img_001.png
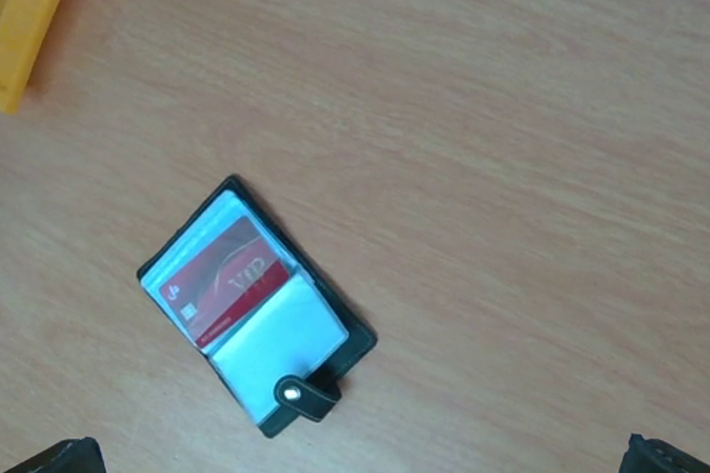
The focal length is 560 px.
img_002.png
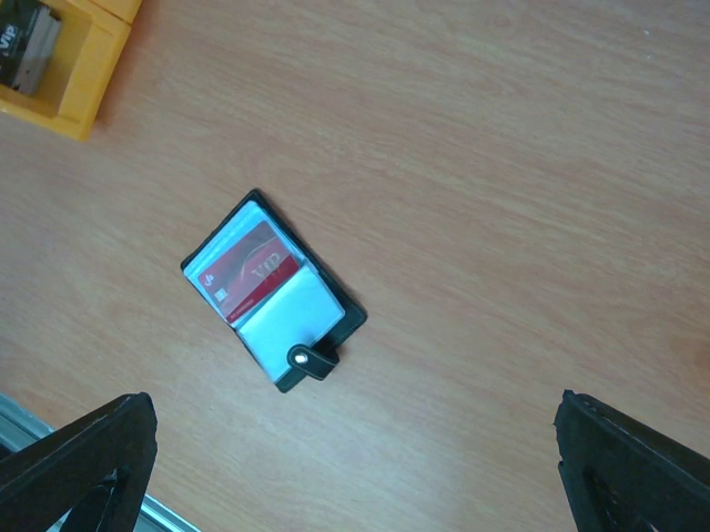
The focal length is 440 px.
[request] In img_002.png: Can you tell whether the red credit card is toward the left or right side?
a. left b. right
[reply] a
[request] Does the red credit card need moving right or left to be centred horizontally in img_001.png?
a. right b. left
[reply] a
